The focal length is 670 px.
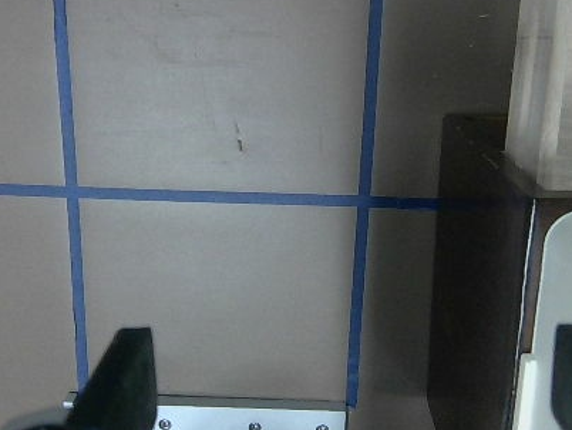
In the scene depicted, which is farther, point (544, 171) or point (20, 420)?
point (20, 420)

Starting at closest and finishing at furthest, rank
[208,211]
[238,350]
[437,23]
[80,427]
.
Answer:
[80,427] < [437,23] < [208,211] < [238,350]

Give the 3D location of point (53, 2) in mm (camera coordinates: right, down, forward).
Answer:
(-176, -161, 498)

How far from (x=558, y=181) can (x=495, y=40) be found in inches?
5.90

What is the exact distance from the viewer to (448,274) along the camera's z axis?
498 millimetres

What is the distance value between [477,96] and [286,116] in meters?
0.149

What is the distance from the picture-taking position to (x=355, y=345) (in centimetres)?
58.4

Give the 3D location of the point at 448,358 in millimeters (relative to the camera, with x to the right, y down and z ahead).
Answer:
(121, 106, 500)

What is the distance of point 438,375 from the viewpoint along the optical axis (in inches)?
21.15

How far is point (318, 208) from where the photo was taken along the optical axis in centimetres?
54.4

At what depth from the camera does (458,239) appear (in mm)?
465

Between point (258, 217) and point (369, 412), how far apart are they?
0.207 meters

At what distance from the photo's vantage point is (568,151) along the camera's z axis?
39.1 centimetres

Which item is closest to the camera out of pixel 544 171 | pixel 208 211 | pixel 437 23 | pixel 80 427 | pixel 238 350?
pixel 80 427

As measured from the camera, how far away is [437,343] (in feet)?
1.781

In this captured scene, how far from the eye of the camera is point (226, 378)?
0.599 metres

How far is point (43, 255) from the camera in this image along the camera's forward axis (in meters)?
0.567

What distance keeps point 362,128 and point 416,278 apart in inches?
5.38

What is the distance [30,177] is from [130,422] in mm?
458

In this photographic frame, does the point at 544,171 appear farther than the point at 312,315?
No

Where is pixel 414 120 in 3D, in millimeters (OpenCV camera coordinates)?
(101, -74, 517)

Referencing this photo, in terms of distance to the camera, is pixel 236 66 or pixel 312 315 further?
pixel 312 315

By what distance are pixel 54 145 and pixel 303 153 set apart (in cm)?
19.9
